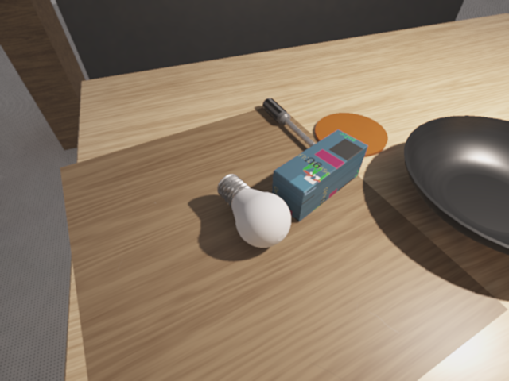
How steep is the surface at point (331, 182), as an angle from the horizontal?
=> Approx. 90°.
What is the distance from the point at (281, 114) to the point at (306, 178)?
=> Approx. 15 cm.
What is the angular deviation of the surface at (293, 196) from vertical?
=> Approx. 0°.
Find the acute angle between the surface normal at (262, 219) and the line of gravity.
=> Approx. 37°.
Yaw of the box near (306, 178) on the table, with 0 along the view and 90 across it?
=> Approx. 49°.
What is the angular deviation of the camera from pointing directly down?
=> Approx. 43°.
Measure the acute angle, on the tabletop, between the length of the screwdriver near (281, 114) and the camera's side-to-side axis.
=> Approx. 62°.
